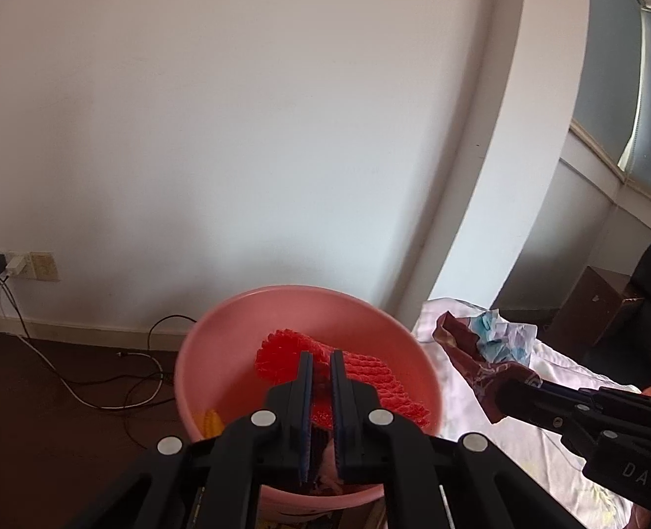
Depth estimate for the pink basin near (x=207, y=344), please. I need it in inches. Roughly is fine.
roughly 10 in

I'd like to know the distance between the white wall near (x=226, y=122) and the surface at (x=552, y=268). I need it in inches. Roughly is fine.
roughly 62 in

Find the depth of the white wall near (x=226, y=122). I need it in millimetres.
roughly 535 mm

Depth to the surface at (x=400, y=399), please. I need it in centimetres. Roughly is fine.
roughly 13 cm

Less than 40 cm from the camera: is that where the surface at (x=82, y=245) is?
no

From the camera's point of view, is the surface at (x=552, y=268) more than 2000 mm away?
no

